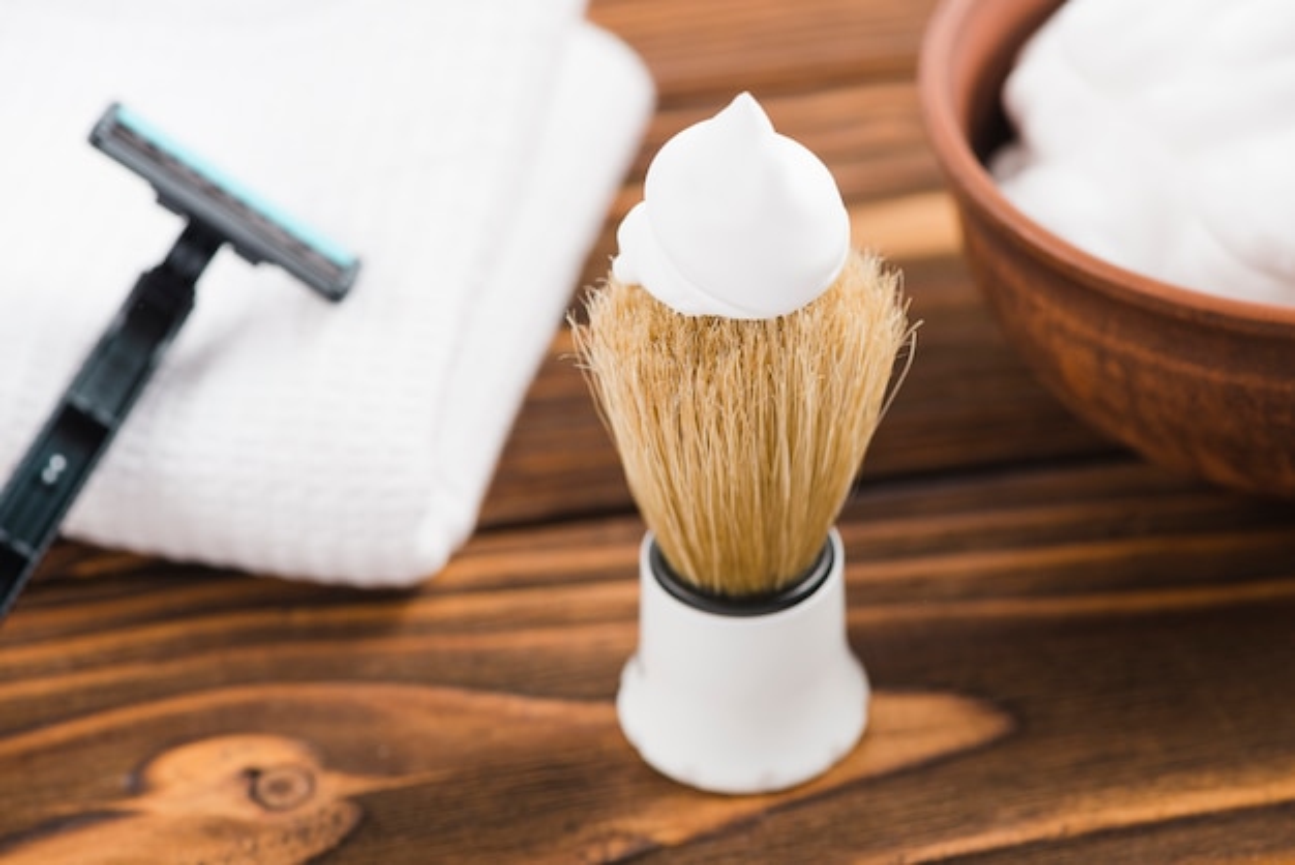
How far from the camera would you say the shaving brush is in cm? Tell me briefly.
I'd say 36.8 cm.
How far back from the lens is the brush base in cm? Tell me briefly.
Maybe 38.8 cm.
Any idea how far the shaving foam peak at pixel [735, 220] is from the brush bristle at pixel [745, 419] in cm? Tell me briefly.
Straight line: 3.3 cm.
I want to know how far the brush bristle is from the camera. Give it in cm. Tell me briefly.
Roughly 36.0 cm from the viewpoint.
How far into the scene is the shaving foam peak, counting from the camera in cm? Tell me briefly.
The depth is 34.3 cm.
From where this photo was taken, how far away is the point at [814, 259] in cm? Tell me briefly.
Around 34.5 cm.
